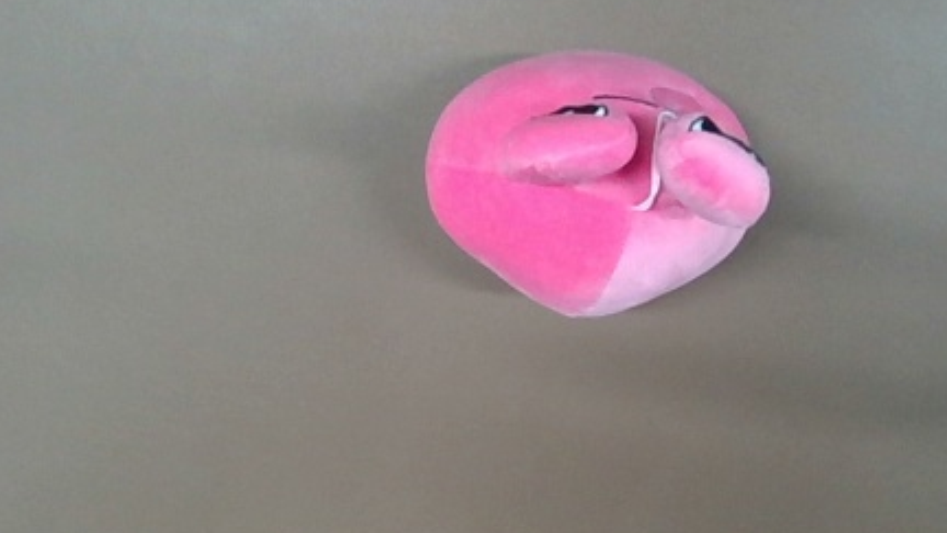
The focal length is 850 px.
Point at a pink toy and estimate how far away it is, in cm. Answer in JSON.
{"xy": [588, 174], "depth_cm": 36.8}
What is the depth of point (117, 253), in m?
0.572
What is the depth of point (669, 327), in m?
0.576
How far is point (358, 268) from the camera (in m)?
0.569
